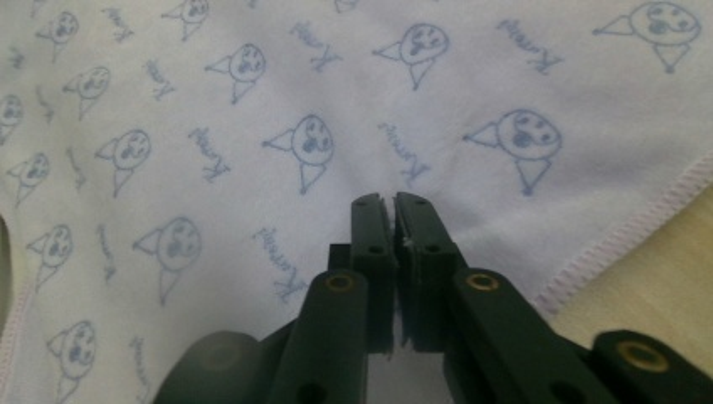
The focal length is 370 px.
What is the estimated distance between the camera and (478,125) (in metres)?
0.141

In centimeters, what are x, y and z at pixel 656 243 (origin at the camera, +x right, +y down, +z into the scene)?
(8.1, 1.1, 9.8)

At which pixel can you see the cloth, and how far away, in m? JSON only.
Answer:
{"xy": [253, 127], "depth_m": 0.177}

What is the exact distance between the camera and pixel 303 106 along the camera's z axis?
17.4cm

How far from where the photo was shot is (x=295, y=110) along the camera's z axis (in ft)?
0.573

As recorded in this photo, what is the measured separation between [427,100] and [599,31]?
69mm

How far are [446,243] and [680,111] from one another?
9.1 cm

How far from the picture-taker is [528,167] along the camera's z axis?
4.80 inches

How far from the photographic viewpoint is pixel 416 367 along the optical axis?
3.83 inches

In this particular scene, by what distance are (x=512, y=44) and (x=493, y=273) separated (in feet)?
0.403

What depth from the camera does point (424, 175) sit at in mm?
138

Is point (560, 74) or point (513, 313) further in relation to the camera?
point (560, 74)

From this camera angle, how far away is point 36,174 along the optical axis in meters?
0.205

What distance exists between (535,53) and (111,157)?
0.682 ft

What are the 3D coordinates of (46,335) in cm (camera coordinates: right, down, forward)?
(-14.3, 6.2, 16.7)

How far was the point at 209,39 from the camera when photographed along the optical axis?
0.673ft

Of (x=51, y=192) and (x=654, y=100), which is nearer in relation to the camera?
(x=654, y=100)

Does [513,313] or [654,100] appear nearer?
[513,313]
